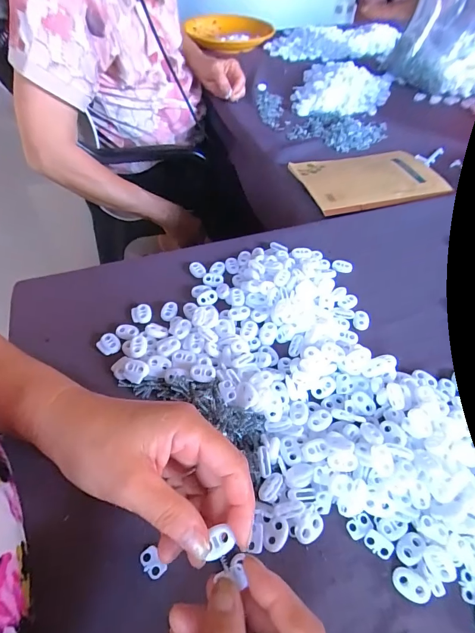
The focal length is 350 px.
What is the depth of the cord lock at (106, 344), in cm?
33.7
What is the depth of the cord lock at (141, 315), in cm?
35.8
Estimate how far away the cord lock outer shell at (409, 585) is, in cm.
23.1
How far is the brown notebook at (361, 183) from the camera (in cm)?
54.9
